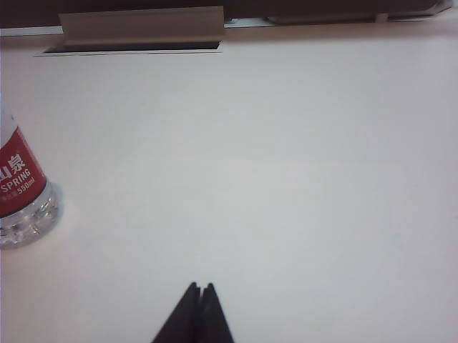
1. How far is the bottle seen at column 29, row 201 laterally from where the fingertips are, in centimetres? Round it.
Left: 15 centimetres.
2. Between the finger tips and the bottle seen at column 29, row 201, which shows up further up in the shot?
The bottle seen at column 29, row 201.
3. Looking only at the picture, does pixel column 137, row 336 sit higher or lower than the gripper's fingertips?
Lower.
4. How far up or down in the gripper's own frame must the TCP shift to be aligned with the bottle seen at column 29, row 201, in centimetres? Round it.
Down: 7 centimetres.
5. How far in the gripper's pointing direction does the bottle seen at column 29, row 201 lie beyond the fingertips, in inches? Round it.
6 inches.
